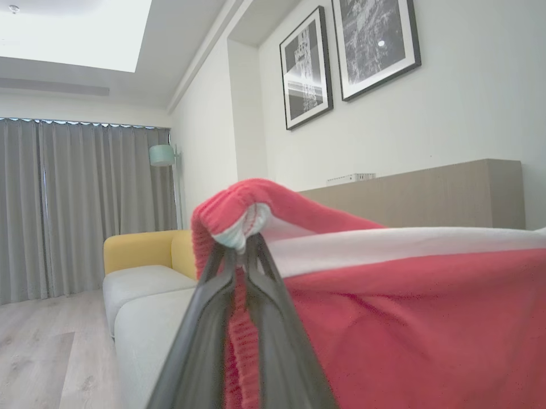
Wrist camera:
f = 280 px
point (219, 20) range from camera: 85 in
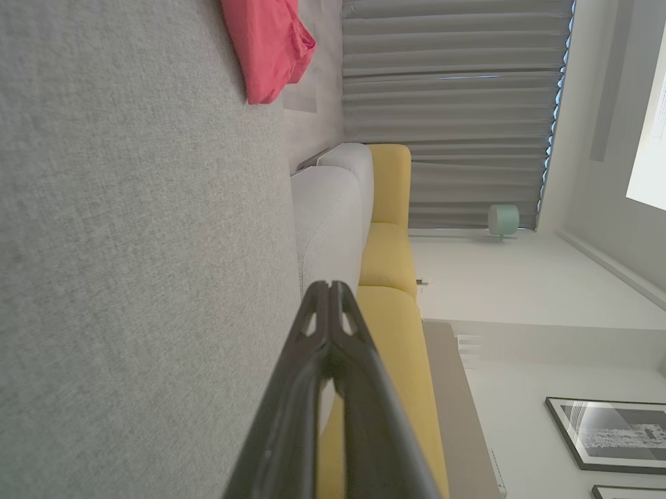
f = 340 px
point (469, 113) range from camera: 133 in
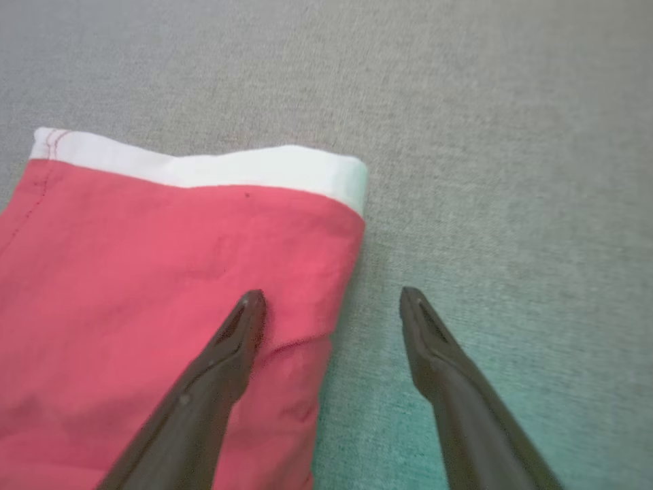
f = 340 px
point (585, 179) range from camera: 5 in
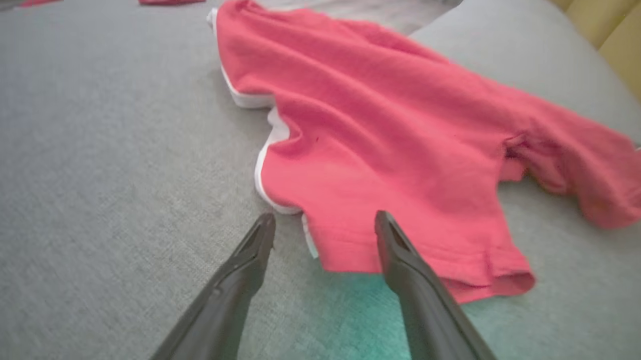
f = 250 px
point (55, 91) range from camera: 7 in
